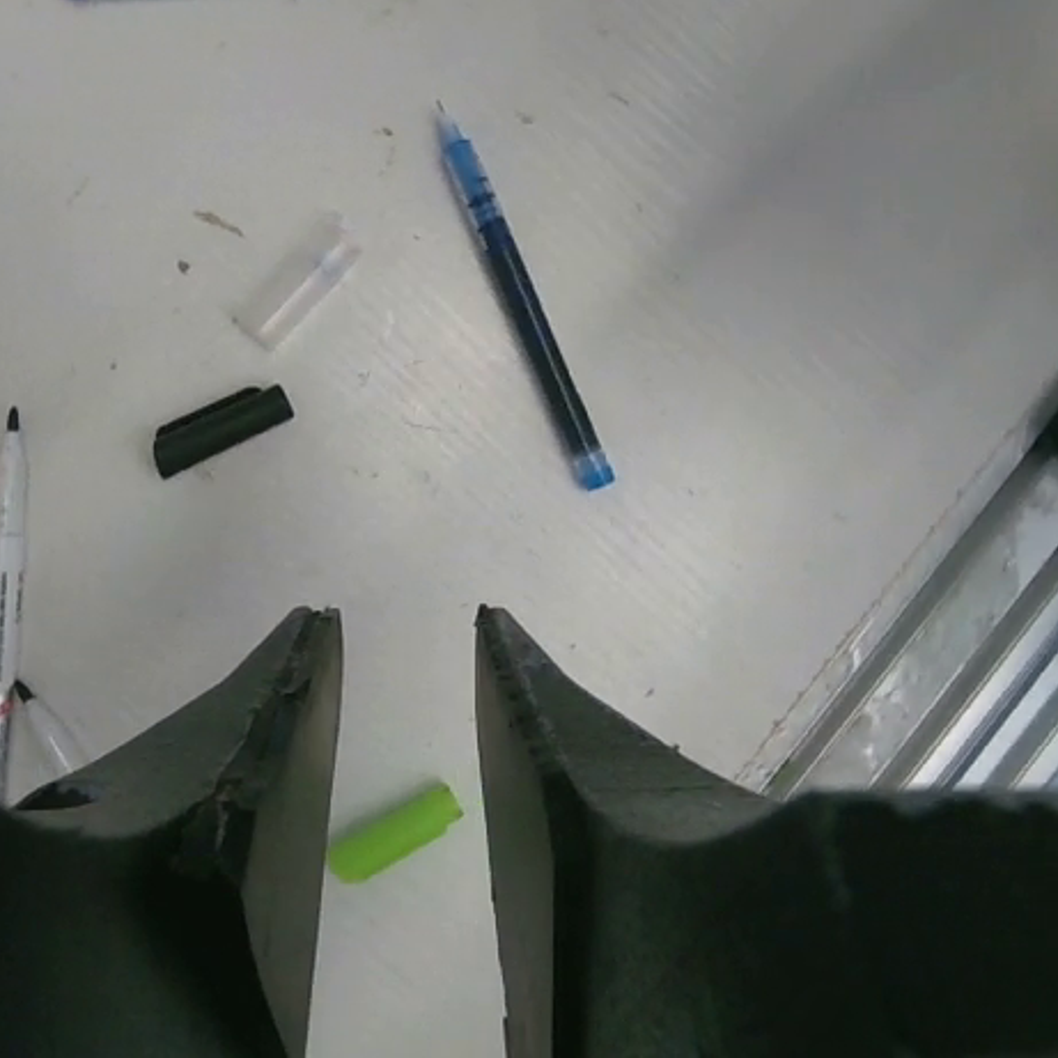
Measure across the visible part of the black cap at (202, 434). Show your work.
Real span ~ 4.0 cm
Opposite edges: (155, 457), (285, 394)
Span in pixels = sqrt((285 - 155)**2 + (457 - 394)**2) = 144 px
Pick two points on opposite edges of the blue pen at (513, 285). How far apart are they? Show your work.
Real span ~ 12.4 cm
Opposite edges: (436, 104), (599, 486)
Span in pixels = sqrt((599 - 436)**2 + (486 - 104)**2) = 415 px
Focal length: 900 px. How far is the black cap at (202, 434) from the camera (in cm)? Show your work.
Depth = focal length * real span / span in pixels = 900 * 4.0 / 144 = 25.0 cm
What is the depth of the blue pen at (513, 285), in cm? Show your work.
Depth = focal length * real span / span in pixels = 900 * 12.4 / 415 = 26.9 cm
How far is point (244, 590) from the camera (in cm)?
26.5
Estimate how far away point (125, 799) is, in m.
0.070
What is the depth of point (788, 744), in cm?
28.6
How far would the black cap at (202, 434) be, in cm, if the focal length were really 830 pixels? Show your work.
Depth = focal length * real span / span in pixels = 830 * 4.0 / 144 = 23.1 cm
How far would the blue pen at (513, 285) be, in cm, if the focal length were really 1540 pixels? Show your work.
Depth = focal length * real span / span in pixels = 1540 * 12.4 / 415 = 46.0 cm
